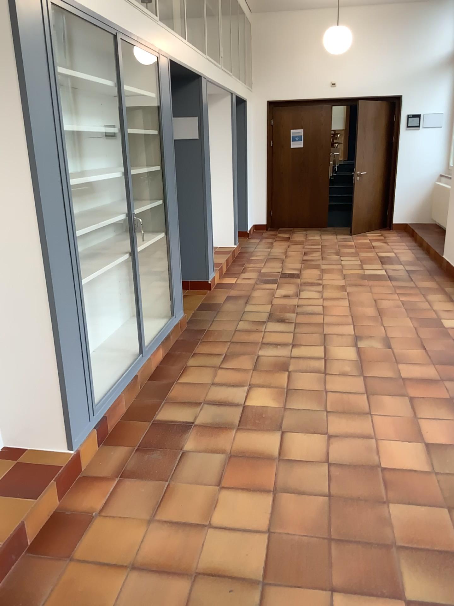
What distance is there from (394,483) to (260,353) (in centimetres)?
165

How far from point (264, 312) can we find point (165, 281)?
1.10m

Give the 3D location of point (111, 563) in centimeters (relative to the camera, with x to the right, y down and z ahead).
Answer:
(-44, 102, 192)

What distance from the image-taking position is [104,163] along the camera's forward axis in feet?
11.1

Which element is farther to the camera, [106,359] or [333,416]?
[106,359]

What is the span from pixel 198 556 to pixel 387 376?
194cm

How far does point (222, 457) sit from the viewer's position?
100 inches

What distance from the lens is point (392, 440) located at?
266 cm

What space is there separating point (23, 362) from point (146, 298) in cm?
168

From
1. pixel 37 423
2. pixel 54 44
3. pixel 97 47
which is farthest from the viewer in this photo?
pixel 97 47

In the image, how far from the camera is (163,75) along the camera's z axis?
11.8 feet

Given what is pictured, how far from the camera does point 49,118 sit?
213 cm

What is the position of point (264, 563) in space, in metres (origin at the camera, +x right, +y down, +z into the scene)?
(0.15, 1.01, 1.90)

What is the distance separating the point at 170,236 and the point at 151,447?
72.0 inches

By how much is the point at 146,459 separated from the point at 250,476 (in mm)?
539

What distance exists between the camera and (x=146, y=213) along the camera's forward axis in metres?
3.53

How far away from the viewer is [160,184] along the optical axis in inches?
145

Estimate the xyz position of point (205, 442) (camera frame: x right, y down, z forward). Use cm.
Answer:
(-11, 78, 268)

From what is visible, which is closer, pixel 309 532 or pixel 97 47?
pixel 309 532

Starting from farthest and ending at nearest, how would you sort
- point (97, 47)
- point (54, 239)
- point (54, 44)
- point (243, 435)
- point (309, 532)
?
1. point (97, 47)
2. point (54, 44)
3. point (243, 435)
4. point (54, 239)
5. point (309, 532)

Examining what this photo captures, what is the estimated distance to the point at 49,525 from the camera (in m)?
2.12

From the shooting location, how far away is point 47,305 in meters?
2.23

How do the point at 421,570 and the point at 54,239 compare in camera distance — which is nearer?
the point at 421,570
